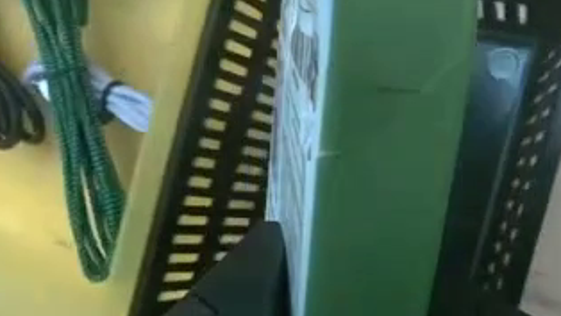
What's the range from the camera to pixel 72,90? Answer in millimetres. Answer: 253 mm
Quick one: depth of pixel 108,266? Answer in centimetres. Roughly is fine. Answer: 24 cm
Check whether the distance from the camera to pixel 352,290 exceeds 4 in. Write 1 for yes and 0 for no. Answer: 0
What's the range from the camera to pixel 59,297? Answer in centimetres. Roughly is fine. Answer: 28 cm
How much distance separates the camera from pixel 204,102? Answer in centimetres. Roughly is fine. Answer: 18 cm
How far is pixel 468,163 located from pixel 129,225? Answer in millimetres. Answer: 115 mm
